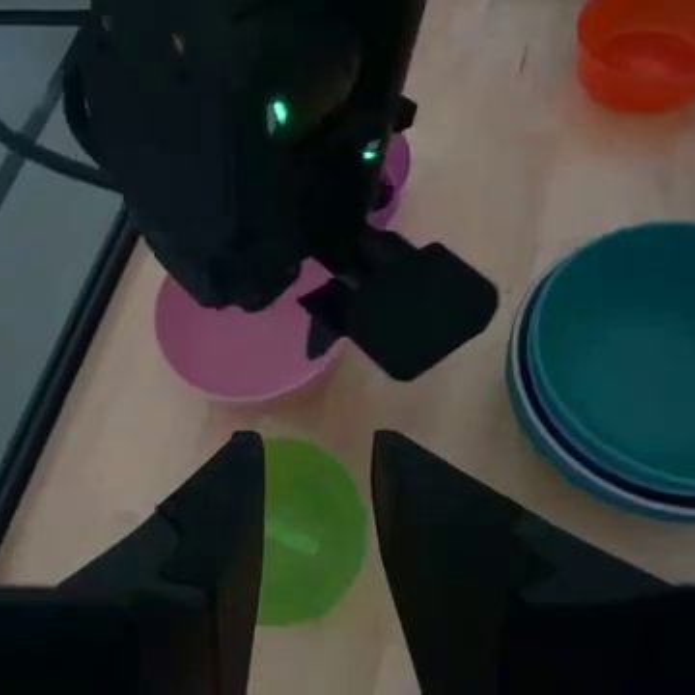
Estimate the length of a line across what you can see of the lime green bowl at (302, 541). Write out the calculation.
Real size ≈ 11.5 cm
Opposite edges: (311, 620), (316, 446)
Apparent size = √((316 - 311)² + (620 - 446)²) = 174 px
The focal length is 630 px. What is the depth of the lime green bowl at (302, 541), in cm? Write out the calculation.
Depth = focal length × real size / apparent size = 630 × 11.5 / 174 = 41.6 cm
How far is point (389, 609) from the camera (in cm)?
41.0
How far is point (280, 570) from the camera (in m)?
0.434
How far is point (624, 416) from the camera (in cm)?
38.0
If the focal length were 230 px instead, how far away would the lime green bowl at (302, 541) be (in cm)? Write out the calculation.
Depth = focal length × real size / apparent size = 230 × 11.5 / 174 = 15.2 cm
